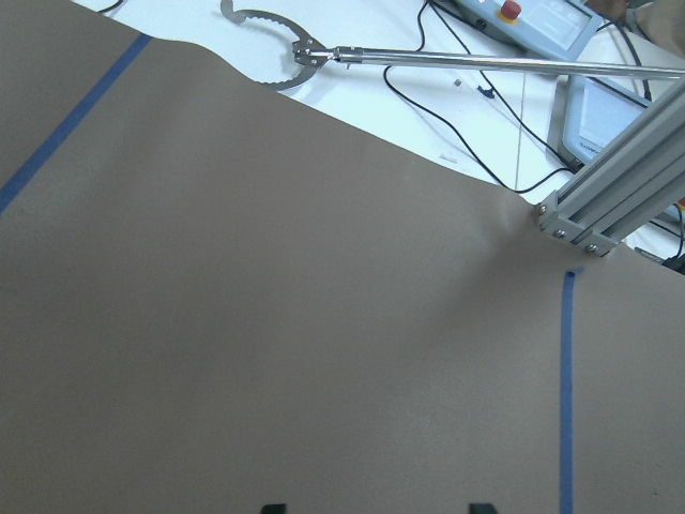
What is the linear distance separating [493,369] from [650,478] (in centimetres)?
13.4

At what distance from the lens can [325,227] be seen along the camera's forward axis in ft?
1.220

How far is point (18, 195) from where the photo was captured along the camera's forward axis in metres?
0.310

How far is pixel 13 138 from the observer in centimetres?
32.8

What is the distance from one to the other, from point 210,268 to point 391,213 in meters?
0.151

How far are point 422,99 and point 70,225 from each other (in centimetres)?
48.2

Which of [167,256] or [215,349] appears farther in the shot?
[167,256]

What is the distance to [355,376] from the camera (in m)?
0.320

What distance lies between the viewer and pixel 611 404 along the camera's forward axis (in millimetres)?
373

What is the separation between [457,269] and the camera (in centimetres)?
39.2

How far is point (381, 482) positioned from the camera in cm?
29.1

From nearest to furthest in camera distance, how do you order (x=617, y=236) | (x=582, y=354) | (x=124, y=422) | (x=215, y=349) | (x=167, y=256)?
(x=124, y=422) < (x=215, y=349) < (x=167, y=256) < (x=582, y=354) < (x=617, y=236)

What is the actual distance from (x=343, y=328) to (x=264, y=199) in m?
0.112

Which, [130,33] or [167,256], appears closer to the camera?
[167,256]

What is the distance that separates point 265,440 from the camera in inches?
11.15

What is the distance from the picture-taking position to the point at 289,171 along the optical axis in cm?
38.7

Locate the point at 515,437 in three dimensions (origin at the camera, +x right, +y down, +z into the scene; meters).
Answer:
(0.116, 0.119, 0.334)

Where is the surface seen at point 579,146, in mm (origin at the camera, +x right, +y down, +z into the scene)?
(315, -152, 664)

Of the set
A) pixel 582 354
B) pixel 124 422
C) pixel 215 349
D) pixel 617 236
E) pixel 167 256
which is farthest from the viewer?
pixel 617 236

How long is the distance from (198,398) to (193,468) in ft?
0.121

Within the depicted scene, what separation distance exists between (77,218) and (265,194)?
126 millimetres

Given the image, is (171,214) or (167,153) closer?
(171,214)

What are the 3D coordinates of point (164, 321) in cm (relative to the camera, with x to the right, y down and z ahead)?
(-10.7, 3.7, 29.9)
